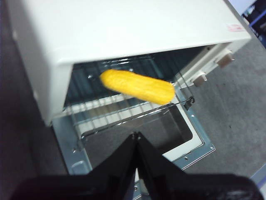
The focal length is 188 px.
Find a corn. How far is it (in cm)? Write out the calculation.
Location: (137, 87)
Edges: (99, 76), (174, 96)
Size in the image = sqrt((174 - 99)^2 + (96 - 76)^2) = 78 px
True size: about 12.7 cm
Depth = focal length * true size / size in the image = 188 * 12.7 / 78 = 30.6 cm
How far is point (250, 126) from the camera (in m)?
0.564
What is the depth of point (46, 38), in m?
0.171
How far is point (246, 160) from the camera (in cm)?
49.3
